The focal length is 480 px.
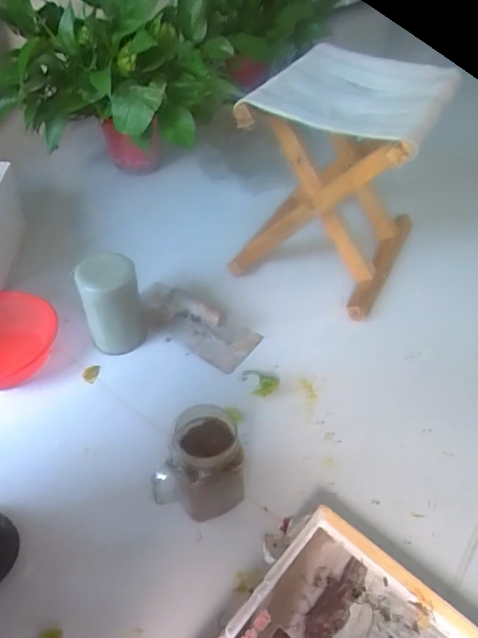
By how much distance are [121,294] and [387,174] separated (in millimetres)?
817

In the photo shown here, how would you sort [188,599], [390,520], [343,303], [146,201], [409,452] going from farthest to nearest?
1. [146,201]
2. [343,303]
3. [409,452]
4. [390,520]
5. [188,599]

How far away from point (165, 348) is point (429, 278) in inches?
20.23

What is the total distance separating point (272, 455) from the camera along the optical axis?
63.4 cm

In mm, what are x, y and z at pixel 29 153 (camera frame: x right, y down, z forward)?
(-466, -367, 1058)

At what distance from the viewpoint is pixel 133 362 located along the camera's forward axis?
738mm

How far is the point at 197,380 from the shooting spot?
70.4 cm

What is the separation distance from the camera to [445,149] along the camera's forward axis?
111.6 cm

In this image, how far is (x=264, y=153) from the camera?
1.179 metres

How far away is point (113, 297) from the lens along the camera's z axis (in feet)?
2.165

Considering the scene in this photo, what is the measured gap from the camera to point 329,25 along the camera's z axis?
208.6 centimetres

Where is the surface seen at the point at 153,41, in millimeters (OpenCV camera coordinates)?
(-163, -531, 910)

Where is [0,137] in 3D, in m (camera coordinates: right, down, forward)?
(-0.532, -0.404, 1.063)

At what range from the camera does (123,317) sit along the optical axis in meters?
0.658

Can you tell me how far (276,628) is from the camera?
1.589ft

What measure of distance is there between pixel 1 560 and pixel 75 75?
850mm

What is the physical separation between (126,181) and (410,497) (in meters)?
0.941

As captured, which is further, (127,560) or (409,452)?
(409,452)

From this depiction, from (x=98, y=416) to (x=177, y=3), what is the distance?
1204 millimetres

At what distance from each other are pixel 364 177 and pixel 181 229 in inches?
20.63

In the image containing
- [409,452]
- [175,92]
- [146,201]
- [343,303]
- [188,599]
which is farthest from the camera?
[146,201]

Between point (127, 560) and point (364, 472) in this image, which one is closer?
point (127, 560)

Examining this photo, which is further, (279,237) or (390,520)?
(279,237)
